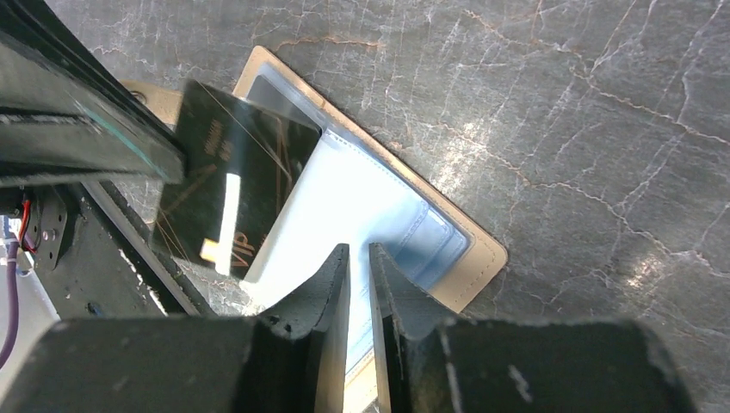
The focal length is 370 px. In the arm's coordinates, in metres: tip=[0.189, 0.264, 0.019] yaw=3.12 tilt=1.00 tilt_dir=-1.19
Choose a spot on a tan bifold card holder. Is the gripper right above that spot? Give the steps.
Tan bifold card holder: at (361, 201)
Spot straight below the gripper: (375, 247)
Gap right in the picture: about -0.003 m
Gap up in the picture: about 0.019 m
Picture right, in the arm's axes = (cos(yaw), sin(yaw)) = (cos(3.12), sin(3.12)) = (-1.000, 0.022)
Picture up, in the arm's axes = (-sin(yaw), cos(yaw)) = (-0.022, -1.000)
Move = gap right * picture right + gap up * picture up = -0.003 * (-1.000, 0.022) + 0.019 * (-0.022, -1.000) = (0.003, -0.019) m
Target = tip + move = (0.189, 0.264) + (0.003, -0.019) = (0.192, 0.245) m
Length of the move = sqrt(0.003^2 + (-0.019)^2) = 0.019 m
Lined up (within 0.02 m)? 0.019 < 0.02, so yes
